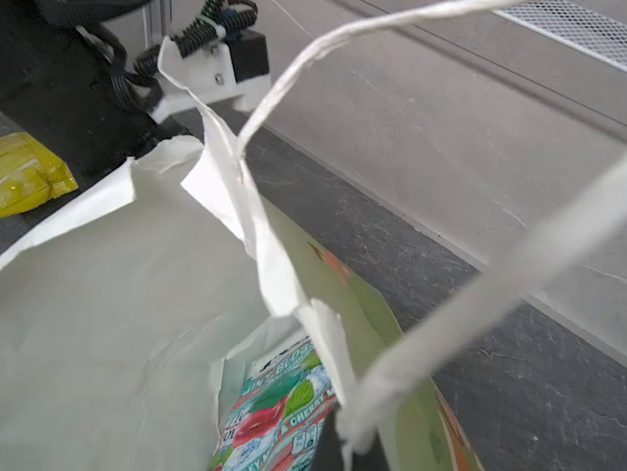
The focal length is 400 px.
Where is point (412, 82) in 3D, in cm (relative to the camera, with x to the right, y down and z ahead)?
(13.0, -18.8, 49.2)

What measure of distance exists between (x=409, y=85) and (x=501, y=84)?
0.117 metres

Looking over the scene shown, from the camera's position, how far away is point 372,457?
7.5cm

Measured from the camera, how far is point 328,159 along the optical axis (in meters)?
0.640

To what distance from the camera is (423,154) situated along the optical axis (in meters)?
0.529

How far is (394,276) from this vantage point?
0.482m

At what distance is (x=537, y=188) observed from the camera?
454 millimetres

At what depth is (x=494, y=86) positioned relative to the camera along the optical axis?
432mm

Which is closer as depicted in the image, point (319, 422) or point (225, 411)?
point (319, 422)

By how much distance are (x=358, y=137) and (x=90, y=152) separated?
16.13 inches

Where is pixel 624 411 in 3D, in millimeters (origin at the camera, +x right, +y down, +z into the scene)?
(337, 177, 409)

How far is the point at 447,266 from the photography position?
50.8 cm

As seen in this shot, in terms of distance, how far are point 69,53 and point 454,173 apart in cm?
43.7

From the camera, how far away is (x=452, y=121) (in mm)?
483

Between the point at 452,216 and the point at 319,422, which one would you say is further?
the point at 452,216

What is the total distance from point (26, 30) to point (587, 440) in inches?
20.82

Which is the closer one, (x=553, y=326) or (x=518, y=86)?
(x=518, y=86)
